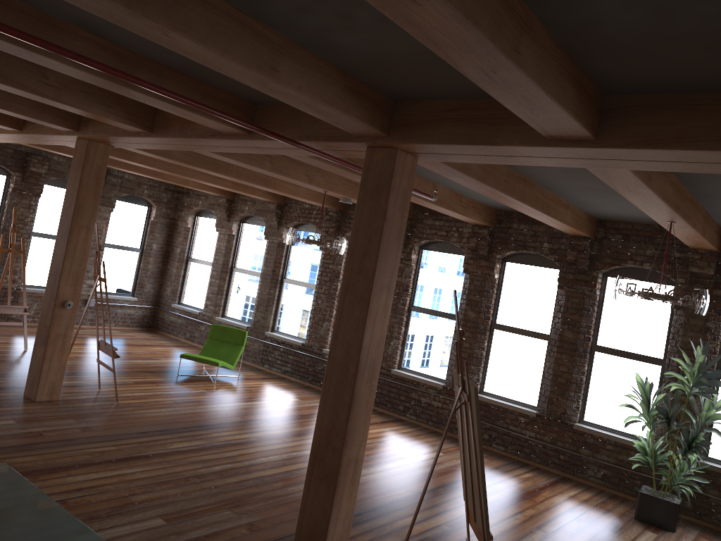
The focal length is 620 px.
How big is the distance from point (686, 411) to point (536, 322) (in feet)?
7.37

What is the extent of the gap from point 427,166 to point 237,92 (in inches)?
66.5

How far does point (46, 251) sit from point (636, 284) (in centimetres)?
1065

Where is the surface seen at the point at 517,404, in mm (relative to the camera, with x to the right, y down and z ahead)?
(2206, 2295, 8785)

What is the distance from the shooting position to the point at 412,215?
10.1 metres

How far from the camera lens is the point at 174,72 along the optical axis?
15.4 feet

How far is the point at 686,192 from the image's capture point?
554 centimetres

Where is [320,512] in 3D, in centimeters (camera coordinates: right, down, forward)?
(-29, 195, 449)

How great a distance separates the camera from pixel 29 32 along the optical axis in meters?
3.87

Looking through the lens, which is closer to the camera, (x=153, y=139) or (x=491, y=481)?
(x=153, y=139)

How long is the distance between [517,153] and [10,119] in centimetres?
678

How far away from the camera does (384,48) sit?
3.47 meters

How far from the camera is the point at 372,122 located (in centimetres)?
429

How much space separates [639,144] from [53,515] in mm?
3753

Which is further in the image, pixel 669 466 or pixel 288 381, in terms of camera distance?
pixel 288 381

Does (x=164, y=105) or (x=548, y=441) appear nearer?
(x=164, y=105)

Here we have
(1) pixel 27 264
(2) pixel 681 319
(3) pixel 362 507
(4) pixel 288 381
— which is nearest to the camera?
(3) pixel 362 507

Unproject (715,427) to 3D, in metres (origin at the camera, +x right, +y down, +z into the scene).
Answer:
(4.18, 2.19, 7.35)

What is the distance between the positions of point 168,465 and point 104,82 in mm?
3601

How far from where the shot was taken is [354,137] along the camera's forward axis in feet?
15.3

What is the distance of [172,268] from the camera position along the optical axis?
13771mm

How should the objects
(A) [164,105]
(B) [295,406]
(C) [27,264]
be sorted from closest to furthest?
(A) [164,105] → (B) [295,406] → (C) [27,264]

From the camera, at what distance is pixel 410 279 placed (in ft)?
33.1
